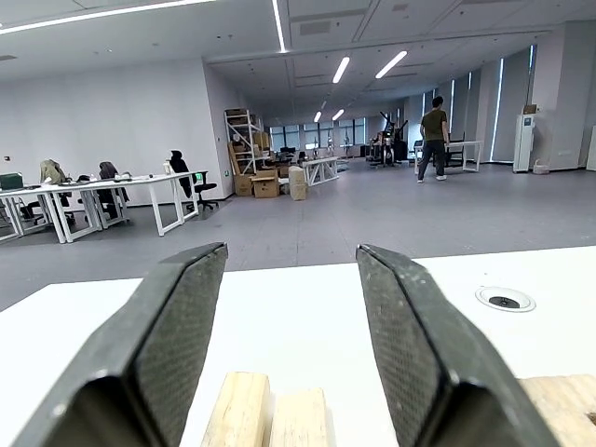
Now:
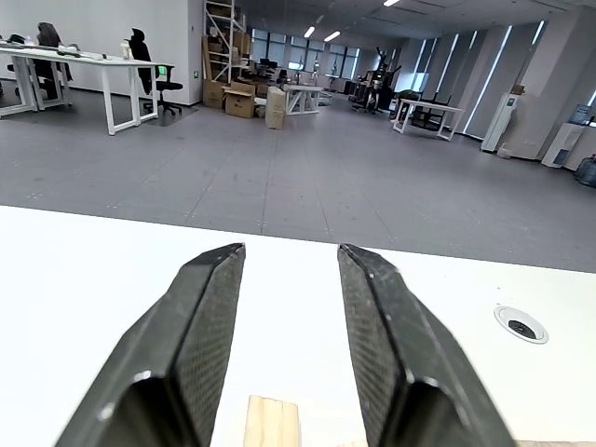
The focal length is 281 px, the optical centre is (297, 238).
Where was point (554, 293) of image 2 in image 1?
[553, 268]
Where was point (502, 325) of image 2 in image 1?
[482, 302]
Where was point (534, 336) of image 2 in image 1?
[518, 306]
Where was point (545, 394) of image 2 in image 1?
[523, 355]
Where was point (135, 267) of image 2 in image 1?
hidden
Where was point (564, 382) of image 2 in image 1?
[551, 342]
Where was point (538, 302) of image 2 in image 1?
[531, 278]
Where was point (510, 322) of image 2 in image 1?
[492, 298]
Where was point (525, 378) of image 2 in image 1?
[500, 344]
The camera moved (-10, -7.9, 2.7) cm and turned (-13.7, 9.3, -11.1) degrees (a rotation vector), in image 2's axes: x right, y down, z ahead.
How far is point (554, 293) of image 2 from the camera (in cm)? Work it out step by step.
Match in image 1: (553, 268)
Lens distortion: small
With the camera's turn undone = (553, 268) rotated by (13.7, -9.3, 11.1) degrees = (474, 240)
Parallax in x = 474 − 554 = -80 px
Pixels from centre = 474 − 297 = 177 px
Depth = (focal length × move right − pixels from centre × move ahead) ÷ parallax = (281 × (-10) − 177 × 2.7) ÷ (-80) = (-2810 − 477.9) ÷ (-80) = -3287.9 ÷ (-80) = 41.1 cm
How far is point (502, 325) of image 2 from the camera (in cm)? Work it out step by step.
Match in image 1: (482, 302)
Lens distortion: small
With the camera's turn undone = (482, 302) rotated by (13.7, -9.3, 11.1) degrees = (410, 258)
Parallax in x = 410 − 502 = -92 px
Pixels from centre = 410 − 297 = 113 px
Depth = (focal length × move right − pixels from centre × move ahead) ÷ parallax = (281 × (-10) − 113 × 2.7) ÷ (-92) = (-2810 − 305.1) ÷ (-92) = -3115.1 ÷ (-92) = 33.9 cm
